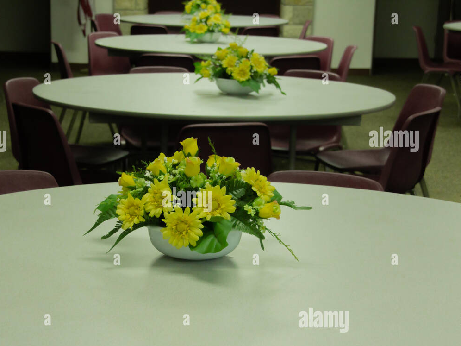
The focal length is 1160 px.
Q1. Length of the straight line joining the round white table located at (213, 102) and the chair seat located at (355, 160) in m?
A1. Approx. 0.68 m.

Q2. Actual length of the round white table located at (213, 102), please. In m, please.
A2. Approx. 1.45 m.

